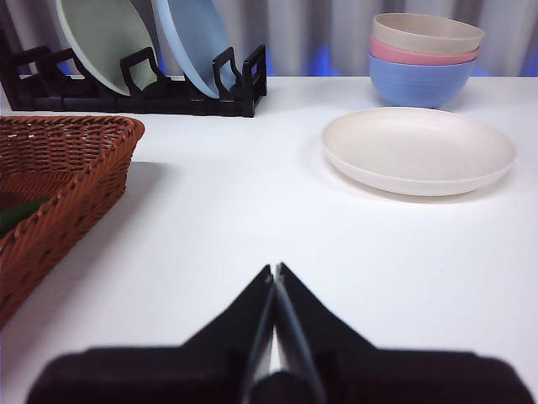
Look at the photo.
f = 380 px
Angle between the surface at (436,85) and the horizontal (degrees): 72
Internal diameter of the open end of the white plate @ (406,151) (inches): 7.3
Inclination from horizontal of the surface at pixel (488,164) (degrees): 36
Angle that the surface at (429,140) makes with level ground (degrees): 6
